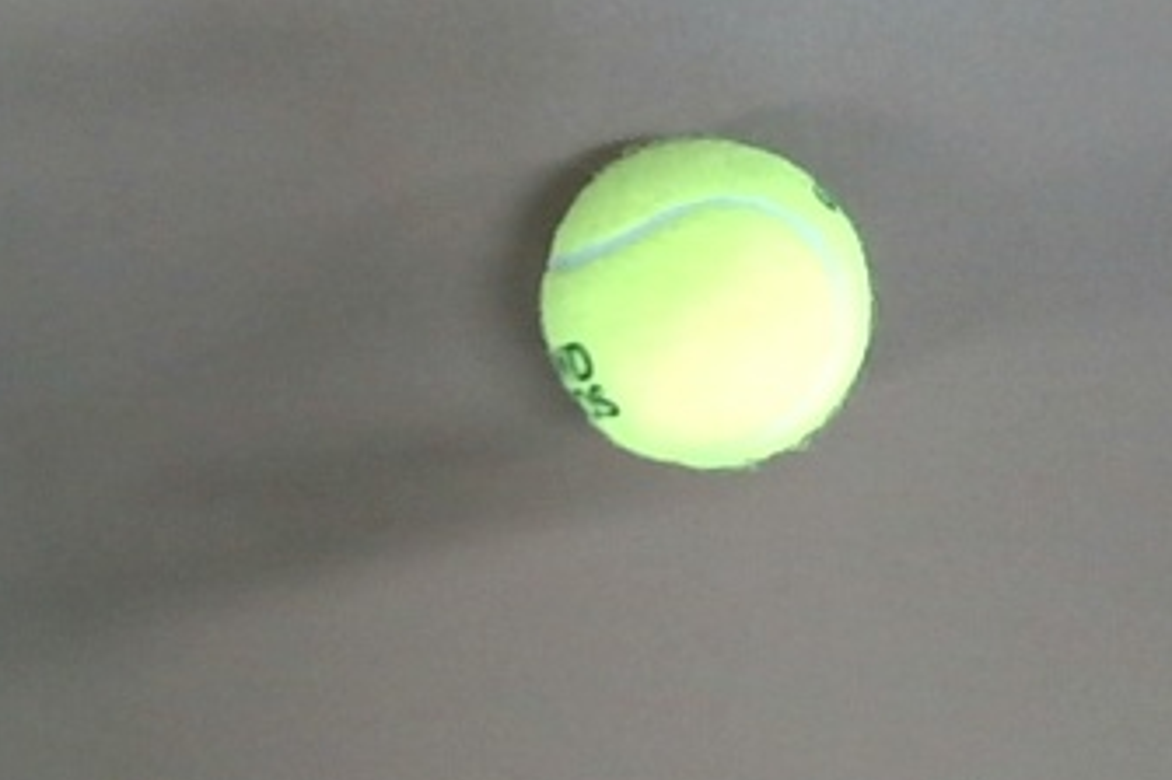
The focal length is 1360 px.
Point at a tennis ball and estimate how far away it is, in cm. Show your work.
Location: (704, 278)
Endpoints: (706, 138), (706, 466)
Apparent span = 466 − 138 = 328 px
Real span ≈ 6.5 cm
Depth = focal length × real span ÷ apparent span = 1360 × 6.5 ÷ 328 = 27.0 cm
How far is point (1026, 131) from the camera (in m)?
0.309
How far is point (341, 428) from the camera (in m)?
0.318
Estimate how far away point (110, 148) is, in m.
0.298
